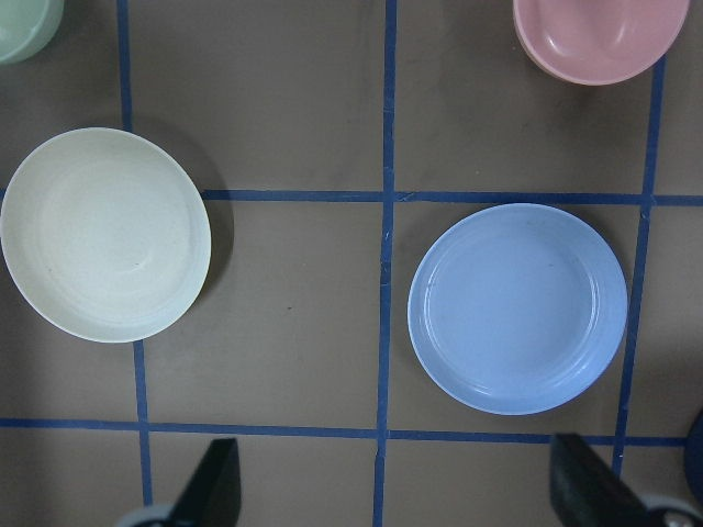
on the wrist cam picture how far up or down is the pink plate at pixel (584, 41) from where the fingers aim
up 21.8 cm
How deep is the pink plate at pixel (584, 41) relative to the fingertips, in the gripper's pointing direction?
~30.8 cm
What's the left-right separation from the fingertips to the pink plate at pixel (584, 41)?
right 18.7 cm
